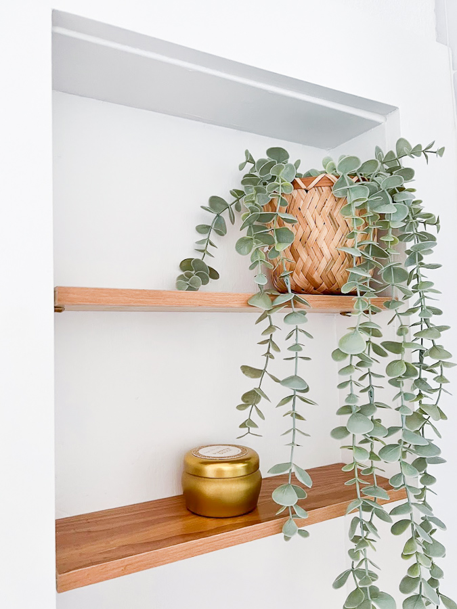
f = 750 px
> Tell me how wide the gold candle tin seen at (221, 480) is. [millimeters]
82 millimeters
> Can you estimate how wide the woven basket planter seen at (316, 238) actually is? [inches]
5.1 inches
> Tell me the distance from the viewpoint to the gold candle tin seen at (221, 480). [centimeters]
77.7 centimeters
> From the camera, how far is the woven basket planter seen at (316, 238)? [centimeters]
83.0 centimeters
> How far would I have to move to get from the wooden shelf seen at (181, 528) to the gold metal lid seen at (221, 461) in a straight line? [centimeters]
8.0 centimeters
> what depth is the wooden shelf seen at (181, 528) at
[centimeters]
75.2 centimeters
